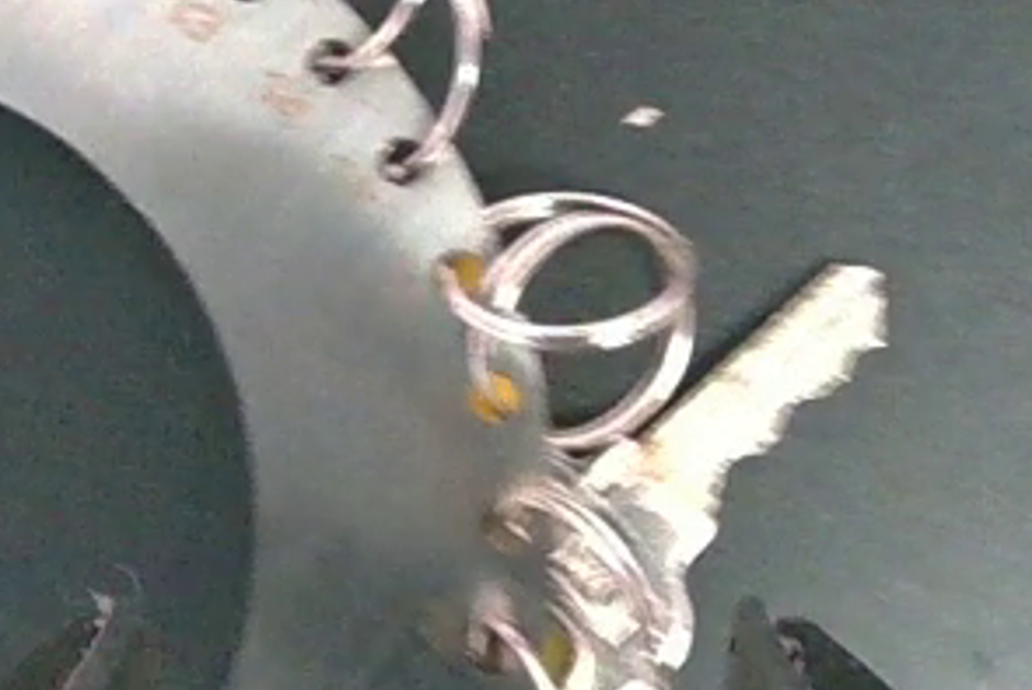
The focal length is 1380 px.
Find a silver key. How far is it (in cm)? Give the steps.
Position in the image: (655, 481)
Opposite edges: (567, 673), (815, 278)
Size in the image = √((815 - 567)² + (673 - 278)²) = 466 px
Actual size ≈ 4.4 cm
Depth = focal length · actual size / size in the image = 1380 · 4.4 / 466 = 13.0 cm
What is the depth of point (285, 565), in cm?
12.7
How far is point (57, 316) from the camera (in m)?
0.136
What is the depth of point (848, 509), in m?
0.130
